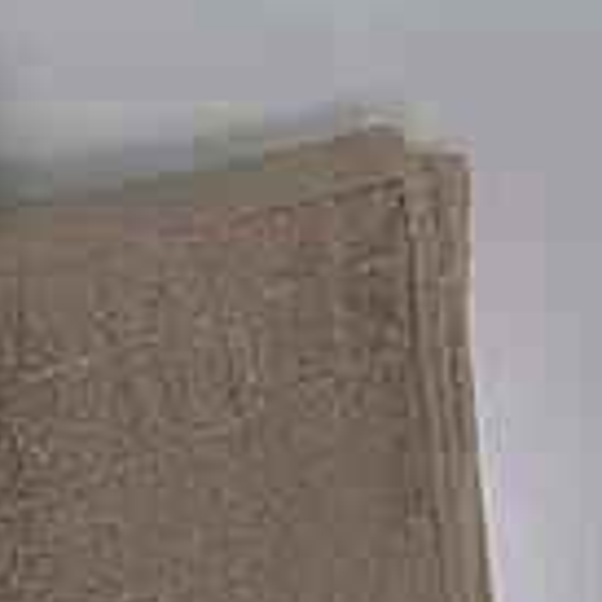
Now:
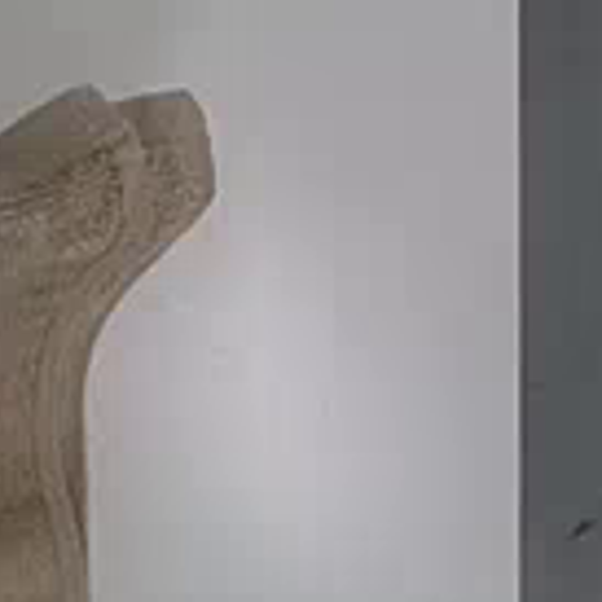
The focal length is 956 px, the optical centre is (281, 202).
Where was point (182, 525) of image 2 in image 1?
out of view
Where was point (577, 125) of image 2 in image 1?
out of view
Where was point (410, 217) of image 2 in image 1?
out of view
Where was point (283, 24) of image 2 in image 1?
out of view
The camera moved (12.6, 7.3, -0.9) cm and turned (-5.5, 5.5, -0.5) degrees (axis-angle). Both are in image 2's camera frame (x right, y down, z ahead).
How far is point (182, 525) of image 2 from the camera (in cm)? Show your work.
In image 1: out of view, so can't triangulate
Depth ≈ 40.9 cm
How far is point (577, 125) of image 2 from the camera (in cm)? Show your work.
In image 1: out of view, so can't triangulate
Depth ≈ 187.8 cm
